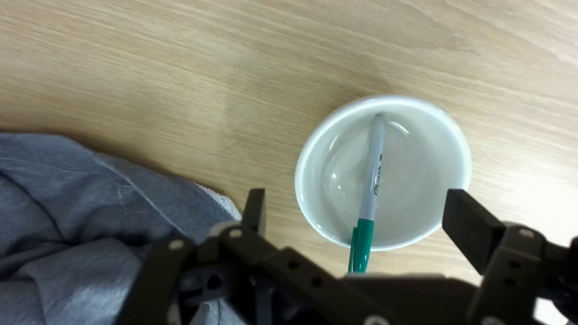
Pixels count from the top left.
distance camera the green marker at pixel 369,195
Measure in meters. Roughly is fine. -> 0.26 meters
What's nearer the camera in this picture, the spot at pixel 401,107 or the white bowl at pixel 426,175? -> the spot at pixel 401,107
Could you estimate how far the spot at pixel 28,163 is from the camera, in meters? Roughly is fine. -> 0.30 meters
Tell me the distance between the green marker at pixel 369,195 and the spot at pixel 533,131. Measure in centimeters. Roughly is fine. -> 17 centimeters
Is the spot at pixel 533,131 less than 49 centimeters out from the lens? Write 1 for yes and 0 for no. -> 1
